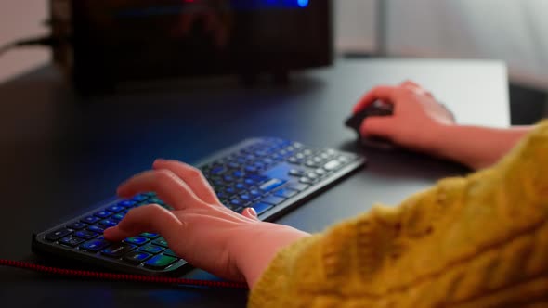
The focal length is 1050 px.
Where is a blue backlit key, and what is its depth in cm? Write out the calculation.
Position in the image: (117, 250)
Endpoints: (101, 253), (135, 247)
Size in the image = √((135 - 101)² + (253 - 247)²) = 35 px
True size ≈ 2.6 cm
Depth = focal length × true size / size in the image = 1050 × 2.6 / 35 = 78.0 cm
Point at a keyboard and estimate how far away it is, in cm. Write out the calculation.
Position in the image: (236, 190)
Endpoints: (35, 251), (361, 157)
Size in the image = √((361 - 35)² + (251 - 157)²) = 339 px
True size ≈ 29.4 cm
Depth = focal length × true size / size in the image = 1050 × 29.4 / 339 = 91.1 cm
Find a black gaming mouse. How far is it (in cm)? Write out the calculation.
Position in the image: (370, 112)
Endpoints: (370, 104), (373, 147)
Size in the image = √((373 - 370)² + (147 - 104)²) = 43 px
True size ≈ 4.6 cm
Depth = focal length × true size / size in the image = 1050 × 4.6 / 43 = 112.3 cm
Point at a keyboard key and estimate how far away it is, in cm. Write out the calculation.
Position in the image: (160, 262)
Endpoints: (145, 264), (176, 259)
Size in the image = √((176 - 145)² + (264 - 259)²) = 31 px
True size ≈ 2.4 cm
Depth = focal length × true size / size in the image = 1050 × 2.4 / 31 = 81.3 cm
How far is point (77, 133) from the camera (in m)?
1.170
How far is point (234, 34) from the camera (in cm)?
138.2
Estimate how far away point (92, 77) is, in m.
1.328
